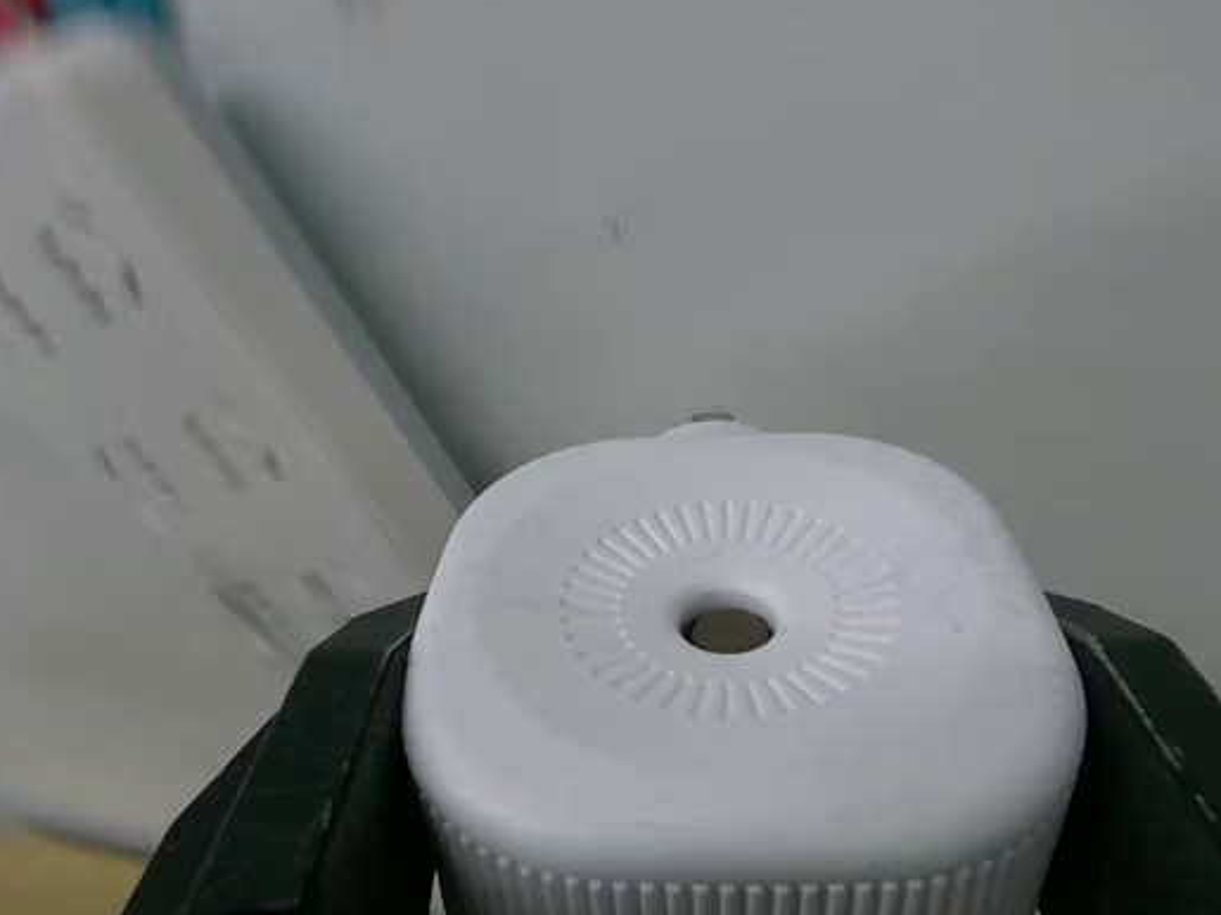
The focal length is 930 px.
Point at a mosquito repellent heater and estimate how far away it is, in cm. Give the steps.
Location: (743, 709)
Endpoints: (408, 754), (1079, 754)
Size in the image = 1079 - 408 = 671 px
Actual size ≈ 5.0 cm
Depth = focal length * actual size / size in the image = 930 * 5.0 / 671 = 6.9 cm
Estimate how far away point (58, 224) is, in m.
0.16
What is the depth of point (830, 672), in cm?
7.4
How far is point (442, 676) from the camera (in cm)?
7.3
